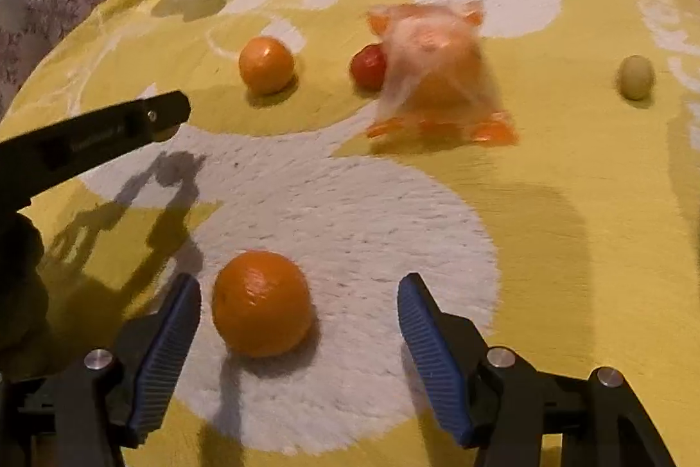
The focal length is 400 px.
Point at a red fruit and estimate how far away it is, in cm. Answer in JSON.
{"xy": [368, 61], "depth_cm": 22.0}
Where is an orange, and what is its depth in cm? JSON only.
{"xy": [261, 307], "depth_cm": 12.7}
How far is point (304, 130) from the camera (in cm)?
22.6
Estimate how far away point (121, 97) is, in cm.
32.5
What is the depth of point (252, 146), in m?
0.230
